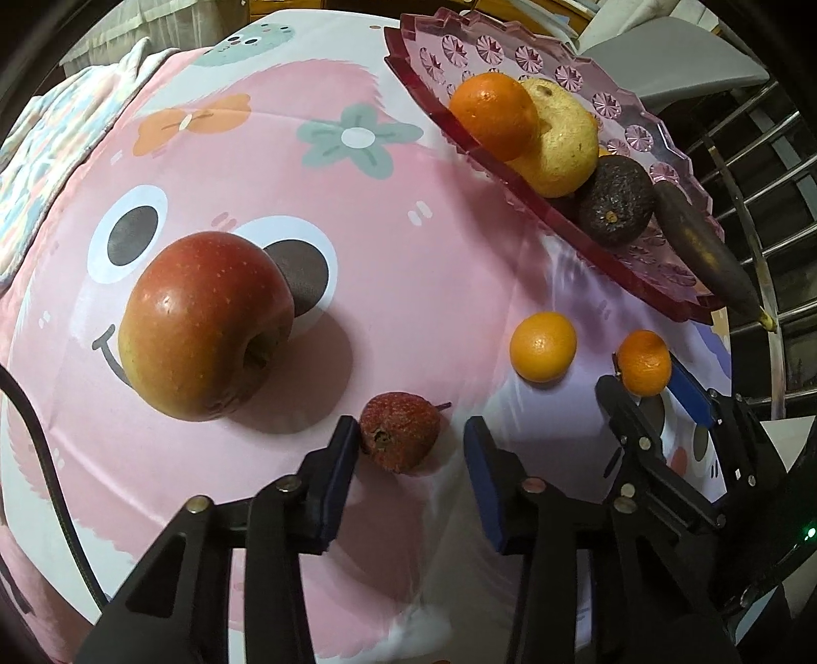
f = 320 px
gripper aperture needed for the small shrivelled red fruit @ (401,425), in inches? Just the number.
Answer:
1.2
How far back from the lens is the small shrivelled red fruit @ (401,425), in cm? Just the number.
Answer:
11.3
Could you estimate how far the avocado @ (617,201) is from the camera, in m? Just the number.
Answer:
0.132
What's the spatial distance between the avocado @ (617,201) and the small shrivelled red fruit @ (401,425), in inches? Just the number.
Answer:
6.4
